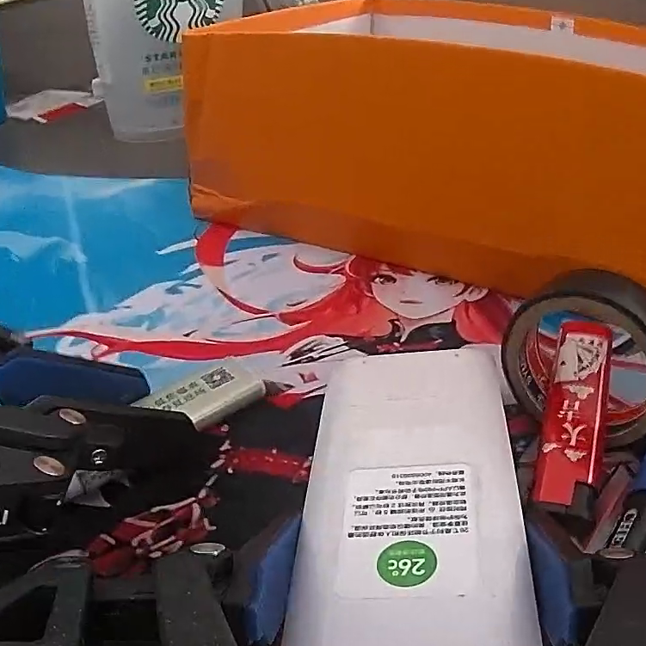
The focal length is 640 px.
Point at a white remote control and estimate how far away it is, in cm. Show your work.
Pixel: (413, 514)
Endpoints: (300, 531), (524, 527)
Apparent size = √((524 - 300)² + (531 - 527)²) = 224 px
Real size ≈ 4.3 cm
Depth = focal length × real size / apparent size = 640 × 4.3 / 224 = 12.3 cm
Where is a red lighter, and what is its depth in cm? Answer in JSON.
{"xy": [572, 424], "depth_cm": 18.7}
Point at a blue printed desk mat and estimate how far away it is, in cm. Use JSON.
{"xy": [28, 264], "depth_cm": 29.6}
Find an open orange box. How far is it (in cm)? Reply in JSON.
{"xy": [493, 178], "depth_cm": 24.3}
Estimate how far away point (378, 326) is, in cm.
25.4
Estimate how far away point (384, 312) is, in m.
0.26
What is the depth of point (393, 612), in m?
0.10
